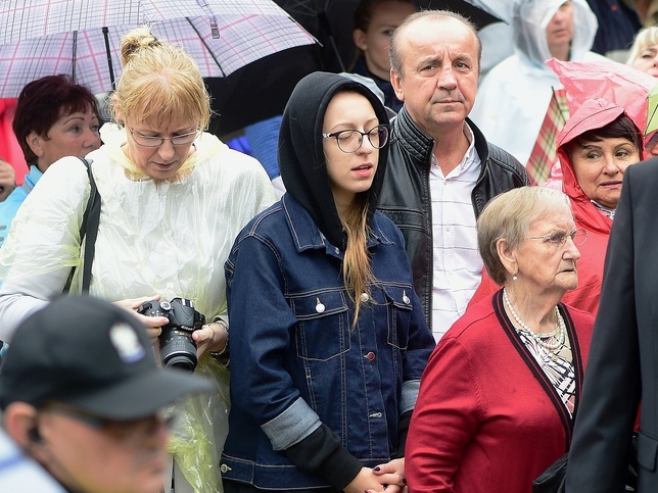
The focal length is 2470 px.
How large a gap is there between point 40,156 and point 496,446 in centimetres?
343

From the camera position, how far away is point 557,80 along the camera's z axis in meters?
12.8

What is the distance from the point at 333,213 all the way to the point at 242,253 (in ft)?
1.14

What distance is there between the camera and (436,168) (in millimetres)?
8620

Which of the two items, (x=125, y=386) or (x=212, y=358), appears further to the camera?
(x=212, y=358)

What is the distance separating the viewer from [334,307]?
23.6 feet

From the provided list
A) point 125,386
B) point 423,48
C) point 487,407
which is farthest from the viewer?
point 423,48

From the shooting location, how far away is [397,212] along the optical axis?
8.40 m

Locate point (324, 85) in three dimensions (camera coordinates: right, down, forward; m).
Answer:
(-0.01, -0.49, 7.42)

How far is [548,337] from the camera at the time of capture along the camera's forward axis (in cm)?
705

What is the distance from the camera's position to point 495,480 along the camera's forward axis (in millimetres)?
6823

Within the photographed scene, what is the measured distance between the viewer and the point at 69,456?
3.21 meters

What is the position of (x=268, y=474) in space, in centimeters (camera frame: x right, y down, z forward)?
(-17, 66, 710)

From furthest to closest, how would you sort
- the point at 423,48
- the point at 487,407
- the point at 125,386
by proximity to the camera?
1. the point at 423,48
2. the point at 487,407
3. the point at 125,386

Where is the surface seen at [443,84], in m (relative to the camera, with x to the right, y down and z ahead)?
(0.40, -0.56, 8.55)

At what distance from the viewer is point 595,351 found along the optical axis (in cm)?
564

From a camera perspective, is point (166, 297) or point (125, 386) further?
point (166, 297)

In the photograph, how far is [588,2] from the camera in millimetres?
14572

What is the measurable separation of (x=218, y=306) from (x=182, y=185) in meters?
0.39

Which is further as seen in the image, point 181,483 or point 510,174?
point 510,174

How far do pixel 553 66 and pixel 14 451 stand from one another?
27.4 feet

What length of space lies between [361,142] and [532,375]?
99 centimetres

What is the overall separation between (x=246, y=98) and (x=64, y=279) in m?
3.43
